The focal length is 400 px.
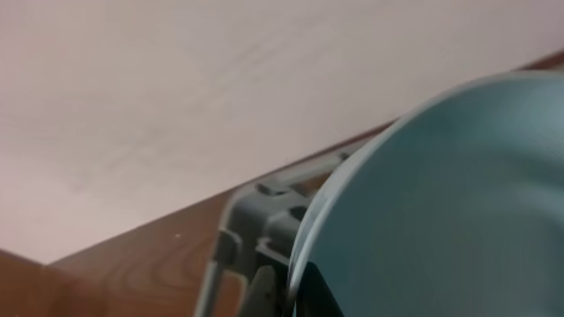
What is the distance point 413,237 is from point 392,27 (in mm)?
235

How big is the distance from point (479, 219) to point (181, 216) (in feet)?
1.912

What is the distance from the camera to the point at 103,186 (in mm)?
649

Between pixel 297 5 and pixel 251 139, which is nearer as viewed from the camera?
pixel 297 5

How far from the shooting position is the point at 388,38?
330 mm

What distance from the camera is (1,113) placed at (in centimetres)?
52.2

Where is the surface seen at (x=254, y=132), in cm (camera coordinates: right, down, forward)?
(-3.1, -3.1, 46.7)

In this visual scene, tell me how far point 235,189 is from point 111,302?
0.329 m

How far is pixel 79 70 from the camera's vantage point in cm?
42.8

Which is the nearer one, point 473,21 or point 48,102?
point 473,21

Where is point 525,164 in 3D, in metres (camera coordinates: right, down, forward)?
(0.083, 0.002, 0.133)

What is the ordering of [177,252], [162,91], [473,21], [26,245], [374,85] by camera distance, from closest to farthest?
[473,21], [374,85], [162,91], [177,252], [26,245]

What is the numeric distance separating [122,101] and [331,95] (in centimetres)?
24.1

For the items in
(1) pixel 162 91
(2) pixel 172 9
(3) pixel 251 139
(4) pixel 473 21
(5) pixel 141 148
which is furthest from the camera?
(5) pixel 141 148

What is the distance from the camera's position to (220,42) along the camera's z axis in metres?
0.364

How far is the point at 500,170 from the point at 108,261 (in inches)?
32.13

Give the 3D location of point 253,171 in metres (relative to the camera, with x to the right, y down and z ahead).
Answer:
(-0.038, 0.017, 0.539)

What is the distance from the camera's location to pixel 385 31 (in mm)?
325

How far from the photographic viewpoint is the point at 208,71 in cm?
39.7

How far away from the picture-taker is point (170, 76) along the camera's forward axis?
16.25 inches

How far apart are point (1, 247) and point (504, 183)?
1.247 meters

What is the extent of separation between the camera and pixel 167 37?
1.211 feet

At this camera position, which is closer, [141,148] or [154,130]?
[154,130]
